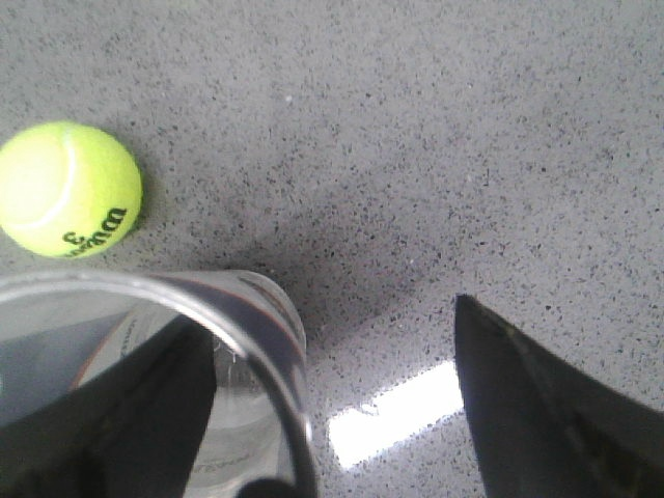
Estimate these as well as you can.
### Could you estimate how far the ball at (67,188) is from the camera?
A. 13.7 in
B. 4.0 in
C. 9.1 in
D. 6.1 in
C.

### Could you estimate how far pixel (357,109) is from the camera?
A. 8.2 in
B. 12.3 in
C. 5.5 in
B.

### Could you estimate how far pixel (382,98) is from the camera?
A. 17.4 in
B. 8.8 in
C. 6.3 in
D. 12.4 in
D.

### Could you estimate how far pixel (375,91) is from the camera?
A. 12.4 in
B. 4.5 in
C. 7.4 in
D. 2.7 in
A.

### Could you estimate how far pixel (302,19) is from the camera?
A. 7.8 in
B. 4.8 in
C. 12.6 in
C.

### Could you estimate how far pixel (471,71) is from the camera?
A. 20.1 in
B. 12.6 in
B.

